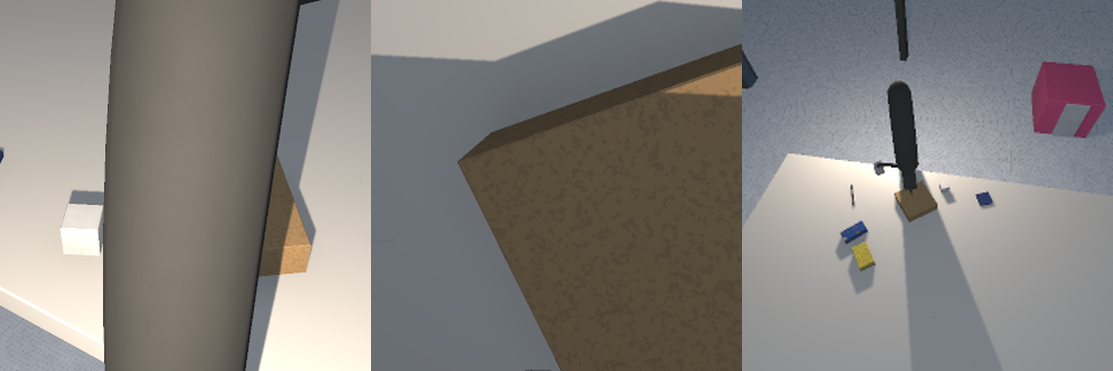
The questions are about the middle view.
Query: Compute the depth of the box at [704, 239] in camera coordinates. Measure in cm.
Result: Maybe 22.6 centimeters.
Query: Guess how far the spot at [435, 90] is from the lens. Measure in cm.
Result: 26.9 centimeters from the camera.
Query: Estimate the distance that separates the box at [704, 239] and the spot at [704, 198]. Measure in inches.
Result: Somewhere around 0.6 inches.
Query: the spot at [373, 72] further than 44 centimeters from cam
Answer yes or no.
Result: no
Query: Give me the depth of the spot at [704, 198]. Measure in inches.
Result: Close to 8.7 inches.
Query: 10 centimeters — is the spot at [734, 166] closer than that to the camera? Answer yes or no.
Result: no
